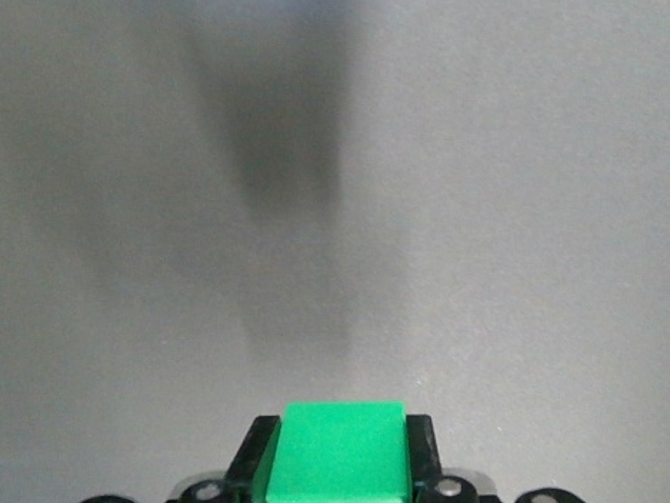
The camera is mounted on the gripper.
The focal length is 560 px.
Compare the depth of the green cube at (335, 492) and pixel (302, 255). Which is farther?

Pixel (302, 255).

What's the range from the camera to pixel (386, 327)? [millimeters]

242 mm.

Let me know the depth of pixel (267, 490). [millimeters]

131 mm.

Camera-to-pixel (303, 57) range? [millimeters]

189 mm.

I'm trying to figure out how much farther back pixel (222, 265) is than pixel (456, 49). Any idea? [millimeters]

45 mm.

